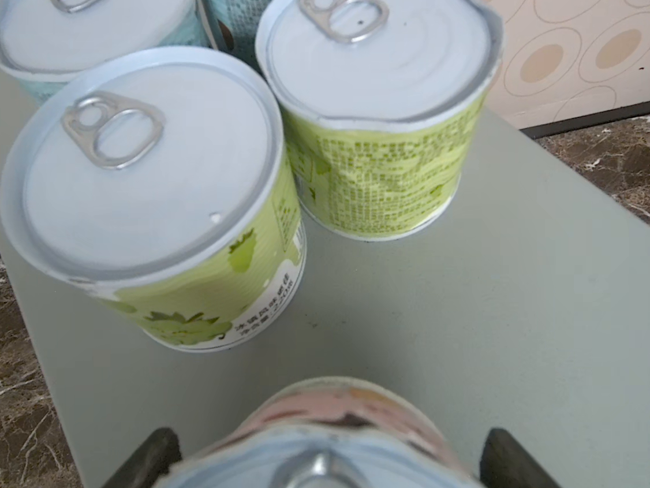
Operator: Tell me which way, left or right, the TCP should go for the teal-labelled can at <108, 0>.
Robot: Left
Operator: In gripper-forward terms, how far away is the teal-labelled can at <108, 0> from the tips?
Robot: About 10.1 centimeters
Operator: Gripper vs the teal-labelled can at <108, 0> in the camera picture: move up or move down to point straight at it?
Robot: Up
